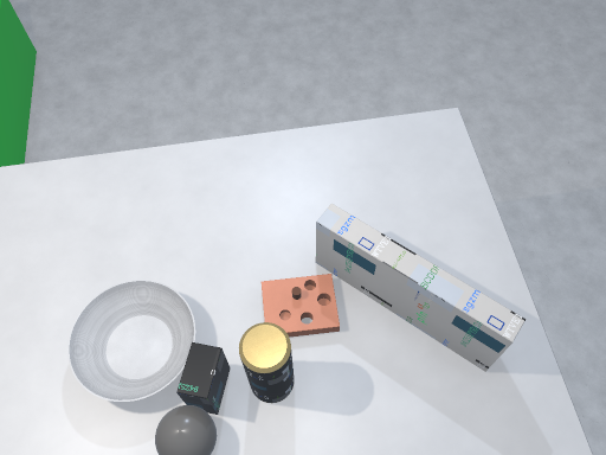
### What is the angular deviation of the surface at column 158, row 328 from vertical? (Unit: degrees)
90

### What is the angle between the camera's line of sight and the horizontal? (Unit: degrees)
60

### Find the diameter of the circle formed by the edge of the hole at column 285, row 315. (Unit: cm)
1.4

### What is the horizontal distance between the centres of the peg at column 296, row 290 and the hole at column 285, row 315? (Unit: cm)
3.0

